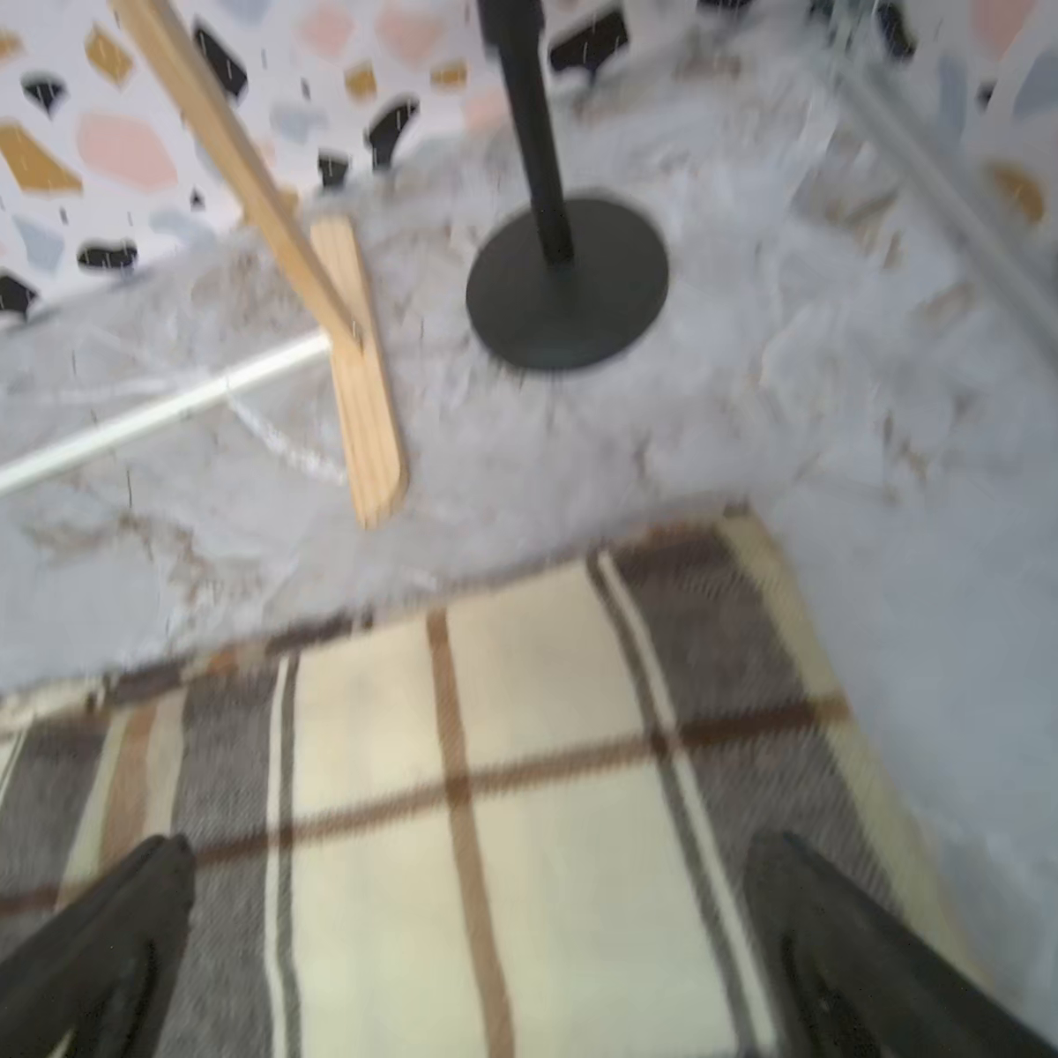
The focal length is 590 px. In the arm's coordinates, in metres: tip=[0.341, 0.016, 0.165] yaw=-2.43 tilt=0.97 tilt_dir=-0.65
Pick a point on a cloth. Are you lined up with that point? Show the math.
Cloth: pixel (472, 795)
Going straight down, the gripper lands at: (579, 858)
Offset right in the image ≈ -0.038 m
Offset up in the image ≈ 0.018 m
Image right, in the arm's axes = (cos(yaw), sin(yaw)) = (cos(-2.43), sin(-2.43)) = (-0.757, -0.653)
Image up, in the arm's axes = (-sin(yaw), cos(yaw)) = (0.653, -0.757)
Move = offset right × image right + offset up × image up = -0.038 × (-0.757, -0.653) + 0.018 × (0.653, -0.757) = (0.041, 0.011) m
New position = tip + move = (0.341, 0.016) + (0.041, 0.011) = (0.382, 0.027) m
Length of the move = √(0.041² + 0.011²) = 0.042 m
Lined up (within 0.02 m)? 0.042 ≥ 0.02, so no
